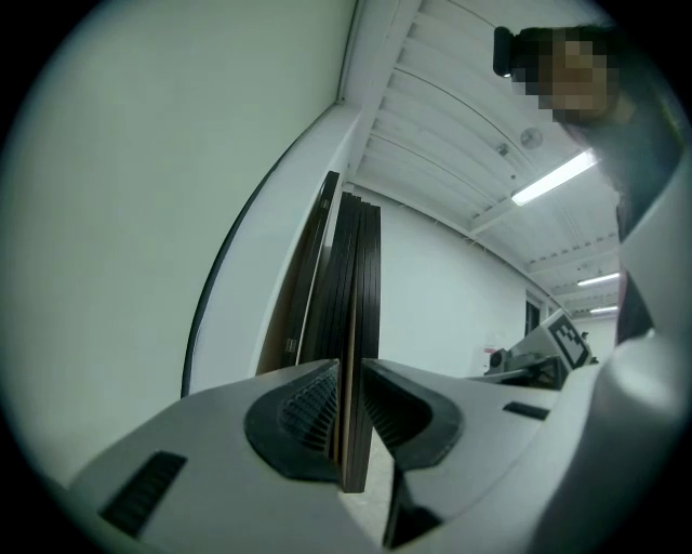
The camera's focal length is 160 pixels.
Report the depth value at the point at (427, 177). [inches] 66.1 in.
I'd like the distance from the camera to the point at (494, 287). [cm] 190.9 cm.
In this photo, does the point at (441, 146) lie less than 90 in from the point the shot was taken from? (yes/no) Yes.
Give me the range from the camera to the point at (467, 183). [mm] 1450 mm.
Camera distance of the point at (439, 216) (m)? 1.848 m.
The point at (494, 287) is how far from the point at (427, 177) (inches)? 71.6 in.
